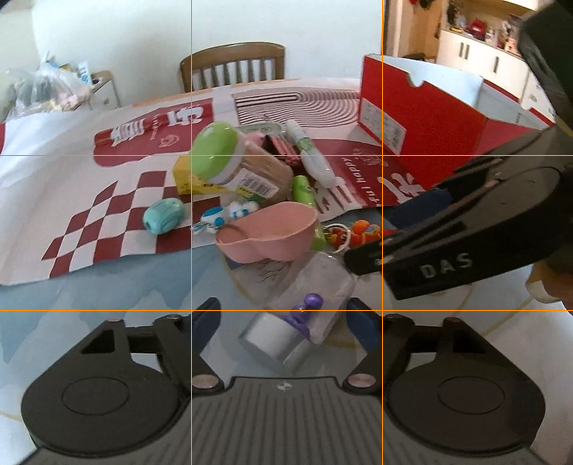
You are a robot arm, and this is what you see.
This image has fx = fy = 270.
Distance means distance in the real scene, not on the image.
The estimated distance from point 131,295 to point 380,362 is 0.184 meters.
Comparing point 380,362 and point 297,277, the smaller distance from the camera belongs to point 380,362.
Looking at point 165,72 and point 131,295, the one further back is point 165,72.
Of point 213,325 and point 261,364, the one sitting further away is point 261,364.
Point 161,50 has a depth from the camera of 0.830 meters.
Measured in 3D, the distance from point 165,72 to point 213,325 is 1.185 meters.
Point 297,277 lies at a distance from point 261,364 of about 0.060 meters.
